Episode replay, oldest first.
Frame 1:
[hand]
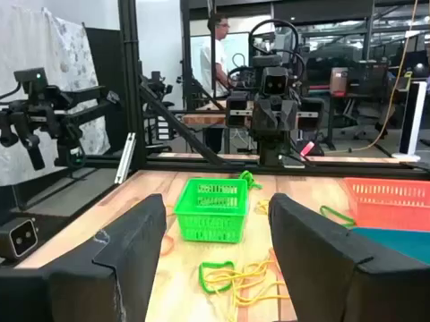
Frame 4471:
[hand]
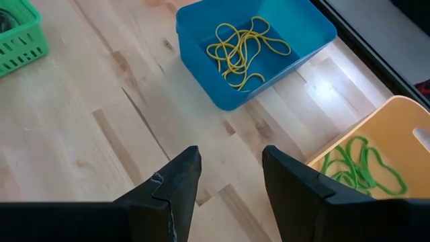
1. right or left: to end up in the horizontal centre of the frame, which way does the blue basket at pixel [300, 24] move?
Left
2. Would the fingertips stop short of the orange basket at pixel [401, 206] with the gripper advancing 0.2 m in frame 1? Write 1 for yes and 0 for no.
1
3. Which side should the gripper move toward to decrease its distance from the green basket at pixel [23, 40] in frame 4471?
Left
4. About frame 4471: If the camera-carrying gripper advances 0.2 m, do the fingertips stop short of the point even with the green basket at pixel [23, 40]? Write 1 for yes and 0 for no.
0
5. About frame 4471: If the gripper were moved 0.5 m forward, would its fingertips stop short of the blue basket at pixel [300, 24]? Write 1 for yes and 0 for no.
0
